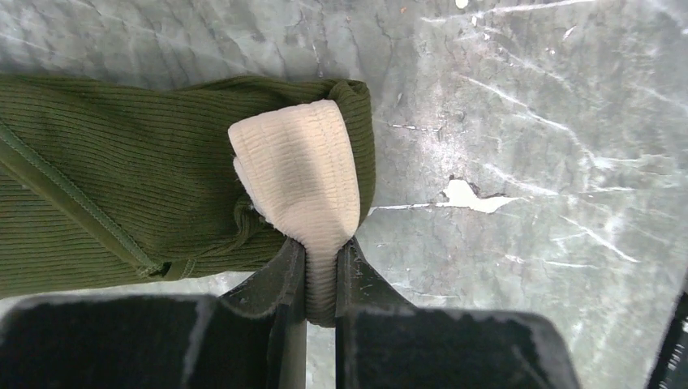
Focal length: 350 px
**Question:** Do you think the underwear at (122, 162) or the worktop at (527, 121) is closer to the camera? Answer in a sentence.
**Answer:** The nearer one is the underwear.

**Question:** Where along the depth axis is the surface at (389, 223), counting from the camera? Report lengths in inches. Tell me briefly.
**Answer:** Close to 6.4in.

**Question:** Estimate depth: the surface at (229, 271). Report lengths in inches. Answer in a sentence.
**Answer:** It's 6.1in away.

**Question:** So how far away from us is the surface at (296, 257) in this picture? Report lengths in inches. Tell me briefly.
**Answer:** Roughly 4.2in.

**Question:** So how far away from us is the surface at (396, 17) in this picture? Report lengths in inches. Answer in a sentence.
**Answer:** Its depth is about 5.2in.

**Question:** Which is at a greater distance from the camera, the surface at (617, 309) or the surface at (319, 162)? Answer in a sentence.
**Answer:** That's the surface at (617, 309).

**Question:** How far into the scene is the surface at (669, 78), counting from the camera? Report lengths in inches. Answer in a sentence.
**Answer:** It's 5.8in away.

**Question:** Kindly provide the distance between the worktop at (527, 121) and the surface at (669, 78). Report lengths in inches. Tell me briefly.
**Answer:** Looks like 2.4in.

